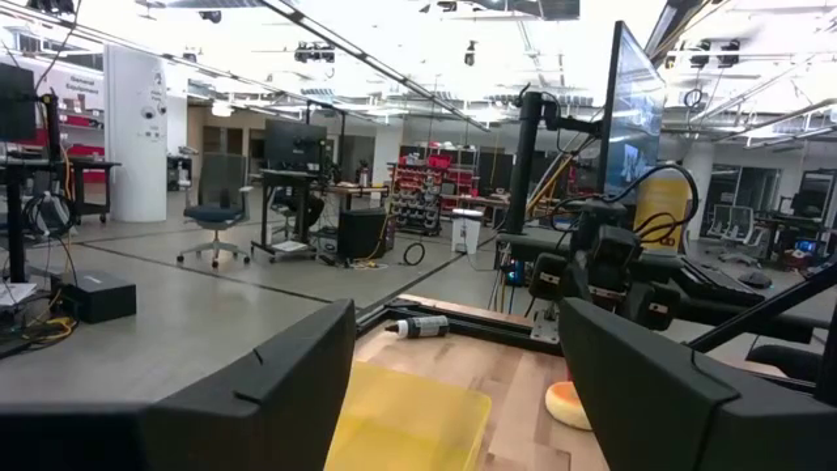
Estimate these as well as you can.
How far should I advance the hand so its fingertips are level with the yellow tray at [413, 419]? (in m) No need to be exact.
Roughly 0.29 meters ahead of the tips.
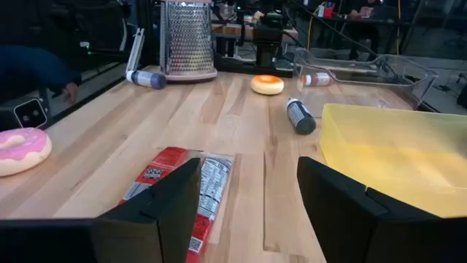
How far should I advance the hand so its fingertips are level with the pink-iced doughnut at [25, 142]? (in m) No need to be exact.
Roughly 0.18 meters ahead of the tips.
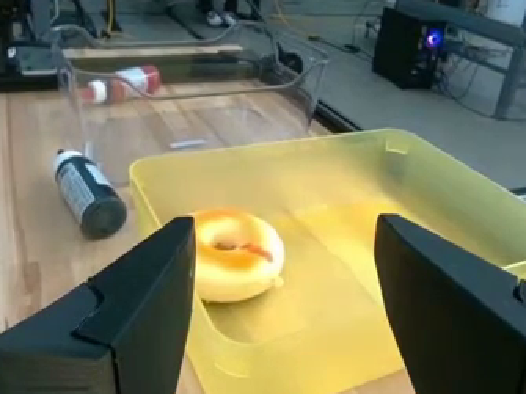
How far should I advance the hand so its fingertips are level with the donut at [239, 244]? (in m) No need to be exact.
Roughly 0.22 meters ahead of the tips.
